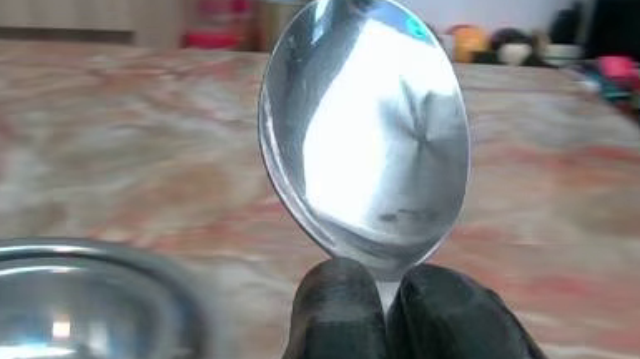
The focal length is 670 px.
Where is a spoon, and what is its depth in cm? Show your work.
Pixel: (364, 138)
Opposite edges: (276, 44), (457, 215)
Size in the image = √((457 − 276)² + (215 − 44)²) = 249 px
True size ≈ 4.7 cm
Depth = focal length × true size / size in the image = 670 × 4.7 / 249 = 12.6 cm
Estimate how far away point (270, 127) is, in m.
0.120
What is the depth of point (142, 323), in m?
0.232
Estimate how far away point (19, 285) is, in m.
0.246
